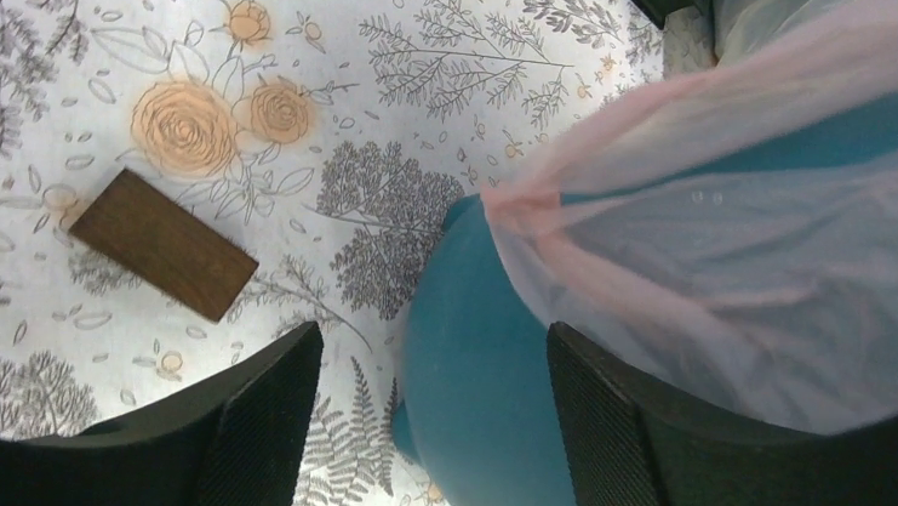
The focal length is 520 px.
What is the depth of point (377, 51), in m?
0.264
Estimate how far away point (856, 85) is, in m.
0.117
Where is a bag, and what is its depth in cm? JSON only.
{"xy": [725, 226], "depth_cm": 12.7}
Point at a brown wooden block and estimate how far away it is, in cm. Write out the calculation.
Position in the image: (136, 226)
Edges: (142, 278), (188, 212)
Span in the image = √((188 − 142)² + (278 − 212)²) = 80 px
Physical span ≈ 2.9 cm
Depth = focal length × physical span ÷ span in the image = 520 × 2.9 ÷ 80 = 18.9 cm
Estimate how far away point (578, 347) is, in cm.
12.2
